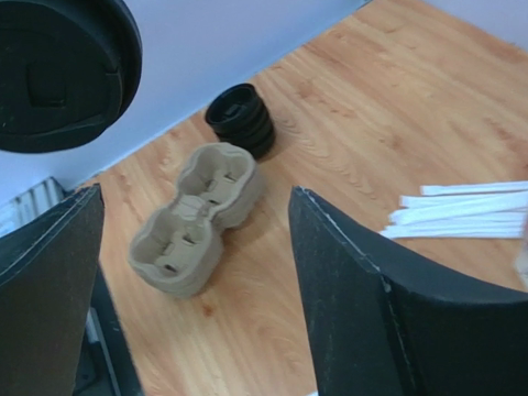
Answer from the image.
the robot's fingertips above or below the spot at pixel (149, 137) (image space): below
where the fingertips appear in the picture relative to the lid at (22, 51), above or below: below
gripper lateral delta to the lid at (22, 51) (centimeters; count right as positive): -6.1
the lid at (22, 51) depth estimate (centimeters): 16.9
